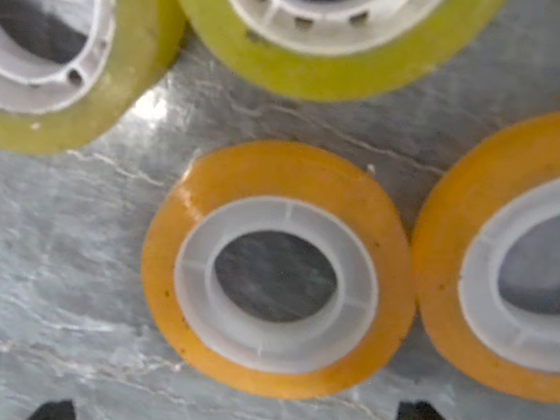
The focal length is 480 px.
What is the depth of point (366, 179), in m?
0.09
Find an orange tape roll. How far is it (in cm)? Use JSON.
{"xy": [285, 187], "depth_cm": 8.7}
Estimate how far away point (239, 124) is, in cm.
8.9
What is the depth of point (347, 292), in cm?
9.7
